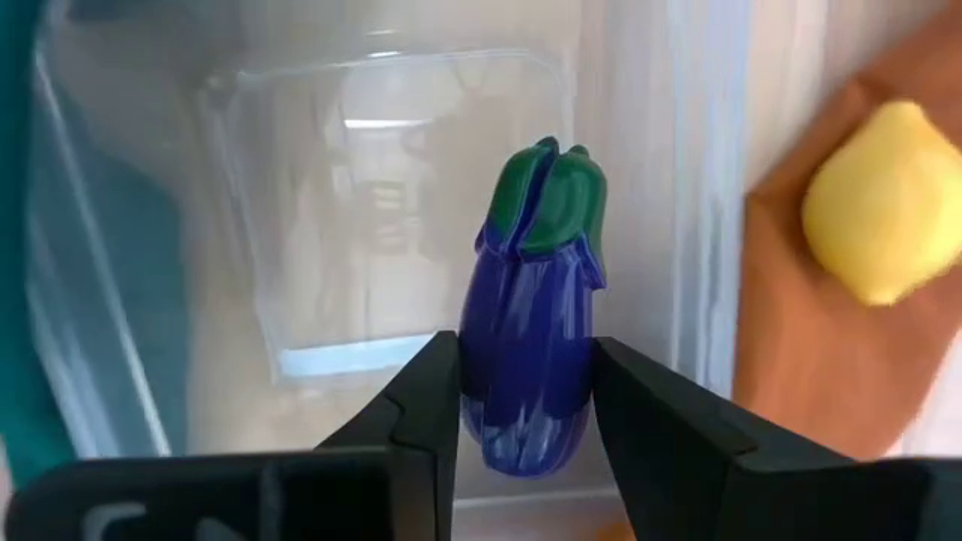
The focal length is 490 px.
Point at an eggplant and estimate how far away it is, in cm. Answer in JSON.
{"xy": [538, 268], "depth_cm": 9.3}
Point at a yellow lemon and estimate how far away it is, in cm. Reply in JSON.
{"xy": [883, 197], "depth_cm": 14.7}
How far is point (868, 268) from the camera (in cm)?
15.3
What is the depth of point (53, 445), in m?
0.130
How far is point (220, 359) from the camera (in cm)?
19.4
